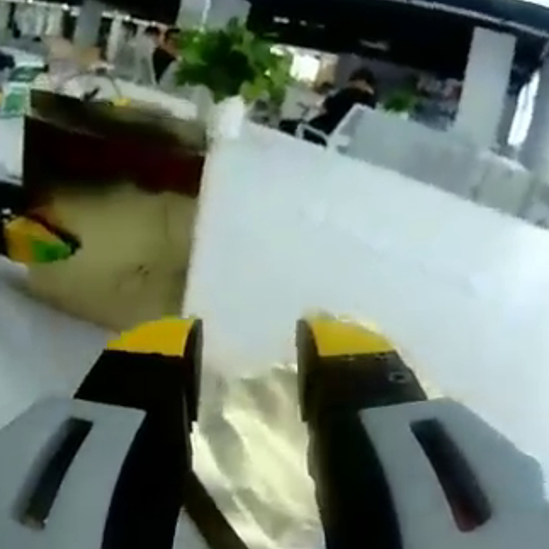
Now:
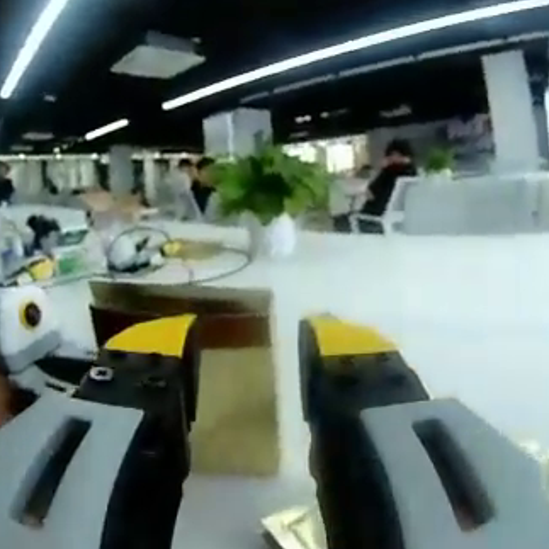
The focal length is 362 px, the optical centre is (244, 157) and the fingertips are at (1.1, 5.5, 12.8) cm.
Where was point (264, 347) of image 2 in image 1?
[193, 198]
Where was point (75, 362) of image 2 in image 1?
out of view
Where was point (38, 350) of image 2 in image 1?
out of view
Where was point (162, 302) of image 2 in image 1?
[102, 122]
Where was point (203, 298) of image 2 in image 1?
[142, 121]
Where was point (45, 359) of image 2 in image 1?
out of view
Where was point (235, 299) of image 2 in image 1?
[178, 132]
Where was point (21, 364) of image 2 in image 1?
out of view
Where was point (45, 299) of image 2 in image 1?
out of view
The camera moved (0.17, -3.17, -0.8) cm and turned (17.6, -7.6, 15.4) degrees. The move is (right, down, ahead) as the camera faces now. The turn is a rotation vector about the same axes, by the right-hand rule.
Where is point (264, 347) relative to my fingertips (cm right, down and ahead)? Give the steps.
Match in image 1: (193, 198)
Lens distortion: too large to triangulate
Depth by eye ≈ 20.2 cm
Right of the camera ≈ 1.2 cm
Down from the camera ≈ 11.8 cm
From the fingertips = (right, down, depth) - fingertips = (1.2, 11.8, 20.2) - (1.1, 5.5, 12.8) = (0.1, 6.3, 7.4) cm
Is that point where the fingertips would close? no
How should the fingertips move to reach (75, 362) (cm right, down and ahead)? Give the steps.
Match in image 1: out of view, so can't triangulate
Depth by eye ≈ 25.4 cm
Right of the camera ≈ -14.8 cm
Down from the camera ≈ 18.1 cm
From the fingertips = (right, down, depth) - fingertips = (-14.8, 18.1, 25.4) - (1.1, 5.5, 12.8) = (-15.9, 12.6, 12.6) cm
Is that point where the fingertips would close? no
